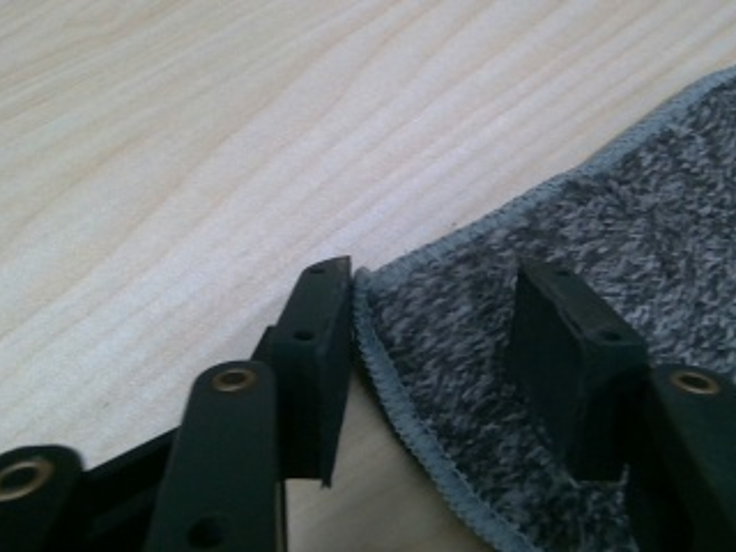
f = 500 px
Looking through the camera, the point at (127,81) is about 14.6 centimeters away.
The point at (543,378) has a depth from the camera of 8.1 centimeters.
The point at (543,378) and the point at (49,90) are 15.3 centimeters apart.
